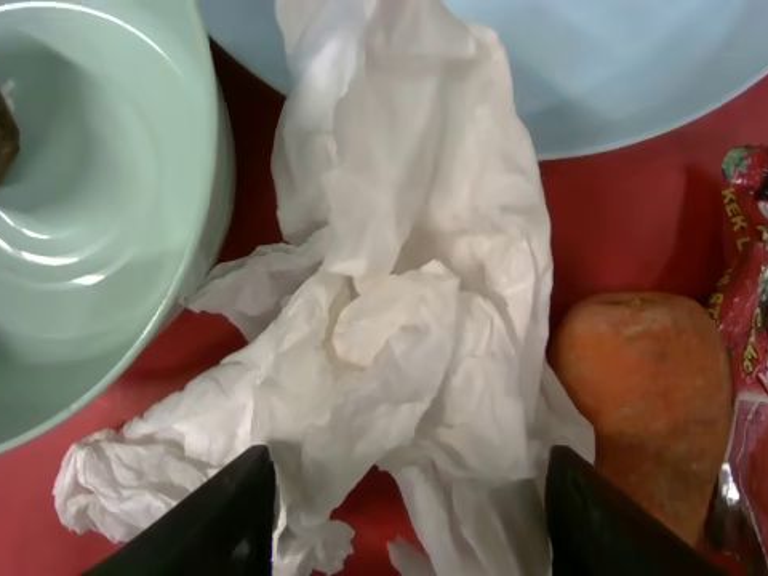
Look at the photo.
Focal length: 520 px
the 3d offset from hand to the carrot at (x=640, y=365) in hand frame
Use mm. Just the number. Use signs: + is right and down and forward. (+45, -14, +14)
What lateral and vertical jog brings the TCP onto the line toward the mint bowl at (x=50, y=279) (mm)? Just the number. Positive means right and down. (-92, -17)
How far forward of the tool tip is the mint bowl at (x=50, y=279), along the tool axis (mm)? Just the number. 48
